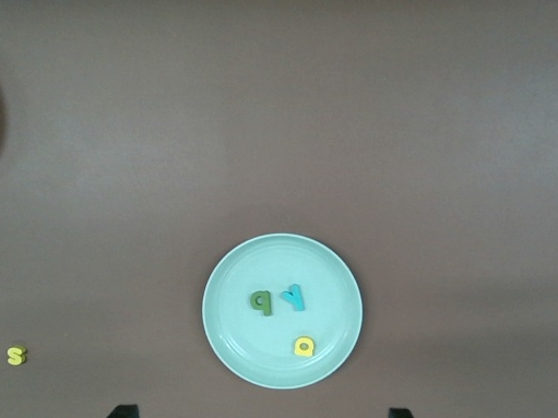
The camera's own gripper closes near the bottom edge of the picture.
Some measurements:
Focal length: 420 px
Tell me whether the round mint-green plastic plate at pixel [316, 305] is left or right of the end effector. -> right
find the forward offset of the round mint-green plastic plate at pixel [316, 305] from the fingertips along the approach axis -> approximately 14.8 in
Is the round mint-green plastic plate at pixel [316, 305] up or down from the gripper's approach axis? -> down
